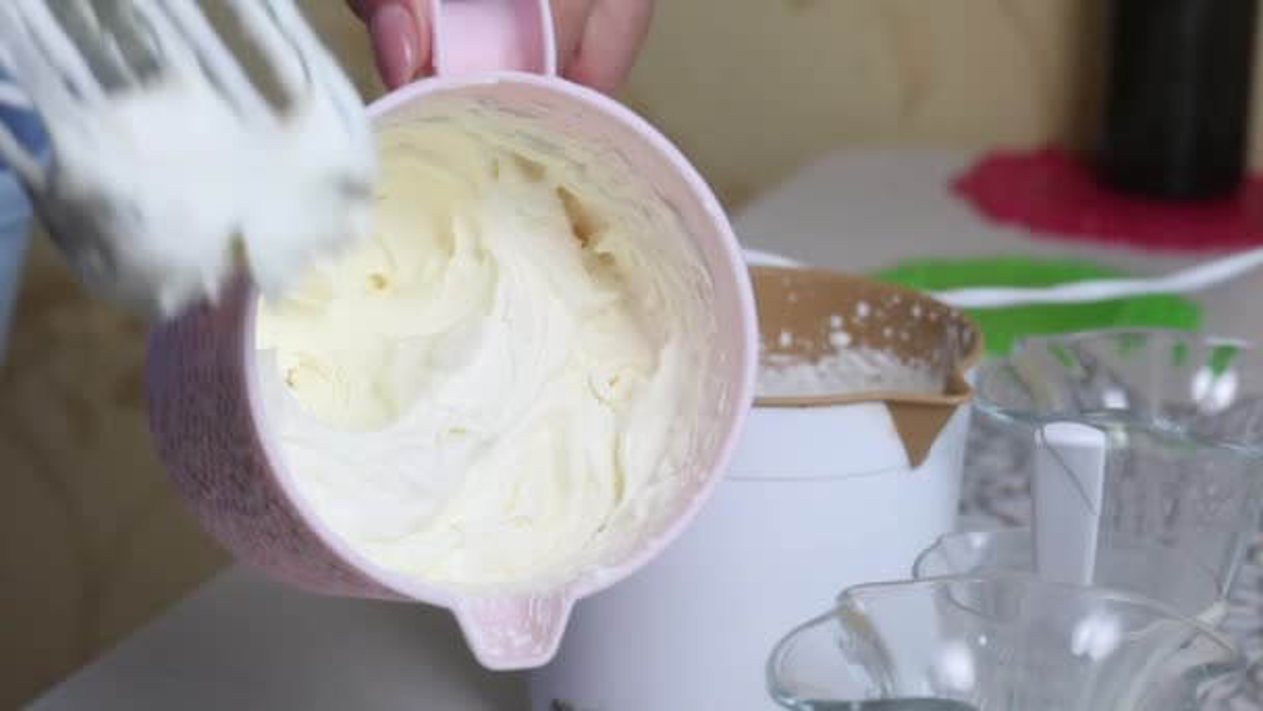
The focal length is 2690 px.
Is the green silicone mat located more distant from the camera compared to the point at (674, 445)? Reply YES or NO. YES.
the depth at the point at (964, 341)? [cm] Around 99.8cm.
Is the point at (1205, 412) out past 180cm from the camera? Reply YES or NO. NO.
What's the spatial distance between the green silicone mat at (1039, 314) and the point at (674, 445)? [cm] Around 46.8cm.
How far into the scene is the point at (879, 221), counting from the camera? [cm] Around 156.2cm.
Calculate the distance from the point at (964, 341) to the point at (879, 221). [cm] Around 57.0cm.
